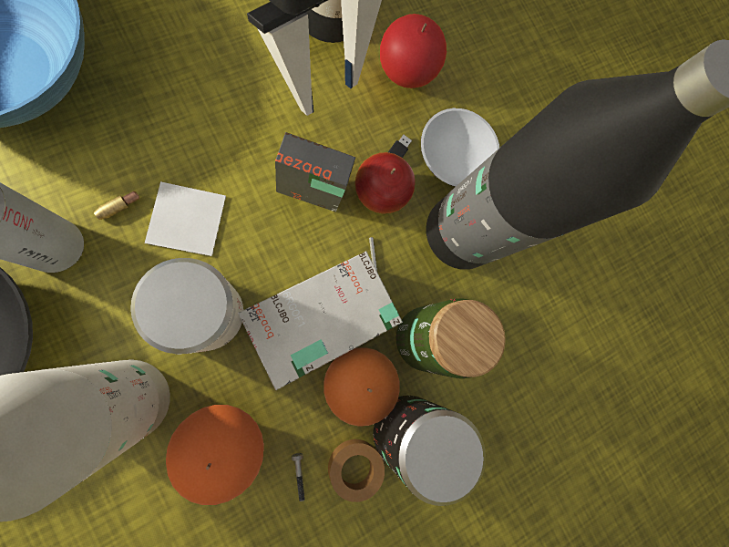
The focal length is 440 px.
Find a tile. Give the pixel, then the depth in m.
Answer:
(185,219), 0.448 m

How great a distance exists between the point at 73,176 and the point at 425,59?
377 mm

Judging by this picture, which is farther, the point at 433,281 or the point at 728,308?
the point at 728,308

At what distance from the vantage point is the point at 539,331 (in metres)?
0.505

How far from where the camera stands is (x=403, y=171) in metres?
0.442

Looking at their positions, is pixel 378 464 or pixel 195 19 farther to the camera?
pixel 195 19

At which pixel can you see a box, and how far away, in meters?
[320,319], 0.395 meters

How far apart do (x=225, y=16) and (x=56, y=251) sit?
0.310 metres

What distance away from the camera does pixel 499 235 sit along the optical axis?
0.368 meters

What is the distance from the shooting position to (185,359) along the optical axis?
43.1 centimetres

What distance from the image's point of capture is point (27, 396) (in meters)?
0.227

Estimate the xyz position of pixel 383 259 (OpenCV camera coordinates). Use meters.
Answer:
(0.021, -0.016, 0.484)

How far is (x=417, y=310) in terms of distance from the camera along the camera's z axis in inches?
17.34

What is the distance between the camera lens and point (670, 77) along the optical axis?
0.721ft

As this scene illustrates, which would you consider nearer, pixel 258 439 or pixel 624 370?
pixel 258 439

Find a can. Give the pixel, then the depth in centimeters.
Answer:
(186, 307), 33.4 centimeters

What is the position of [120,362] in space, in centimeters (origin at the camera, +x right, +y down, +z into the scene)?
(-21.0, 7.7, 37.9)

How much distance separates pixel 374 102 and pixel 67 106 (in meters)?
0.321

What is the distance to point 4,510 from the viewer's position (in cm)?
21.2

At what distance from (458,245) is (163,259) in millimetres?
295
